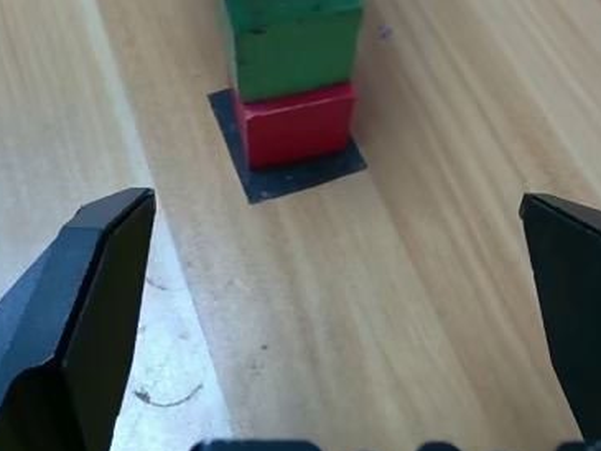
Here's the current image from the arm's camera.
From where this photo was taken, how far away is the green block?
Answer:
Roughly 19.7 cm.
